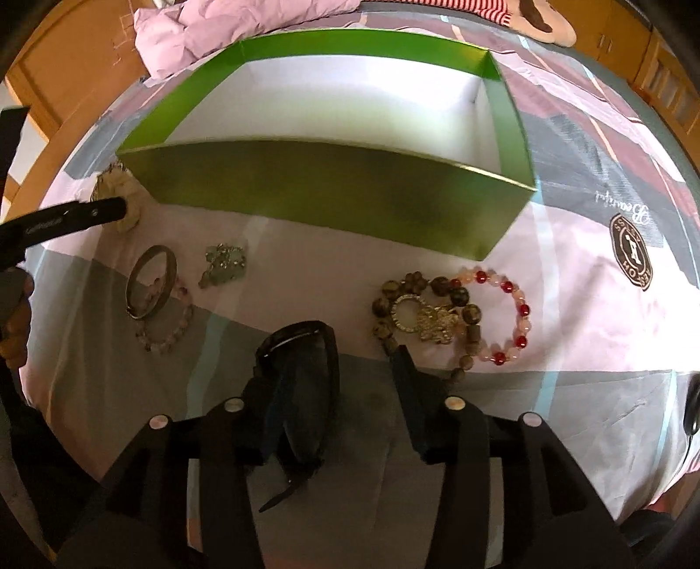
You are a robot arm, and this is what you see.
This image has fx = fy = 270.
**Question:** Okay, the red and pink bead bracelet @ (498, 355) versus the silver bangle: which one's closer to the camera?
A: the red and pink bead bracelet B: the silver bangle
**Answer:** A

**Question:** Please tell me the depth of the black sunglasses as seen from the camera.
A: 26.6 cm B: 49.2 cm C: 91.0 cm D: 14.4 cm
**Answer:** D

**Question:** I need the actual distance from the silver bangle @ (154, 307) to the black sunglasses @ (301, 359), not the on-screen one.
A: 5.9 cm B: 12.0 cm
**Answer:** B

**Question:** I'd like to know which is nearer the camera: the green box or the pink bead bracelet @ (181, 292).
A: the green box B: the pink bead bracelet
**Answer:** B

